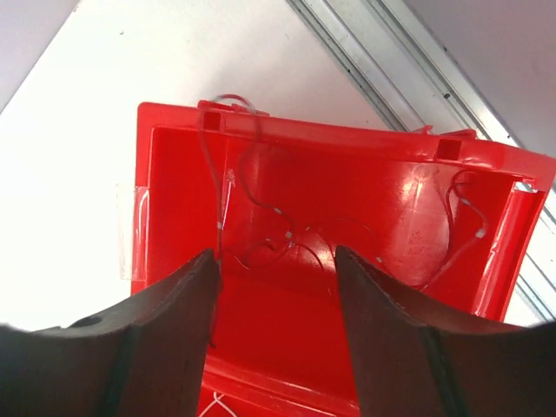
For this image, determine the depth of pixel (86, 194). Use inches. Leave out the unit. 10.0
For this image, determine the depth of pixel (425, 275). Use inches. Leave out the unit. 7.8
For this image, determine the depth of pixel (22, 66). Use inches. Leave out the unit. 9.3
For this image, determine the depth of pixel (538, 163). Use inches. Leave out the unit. 5.3
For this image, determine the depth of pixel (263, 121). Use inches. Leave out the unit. 5.2
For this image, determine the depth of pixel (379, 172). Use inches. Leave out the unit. 7.7
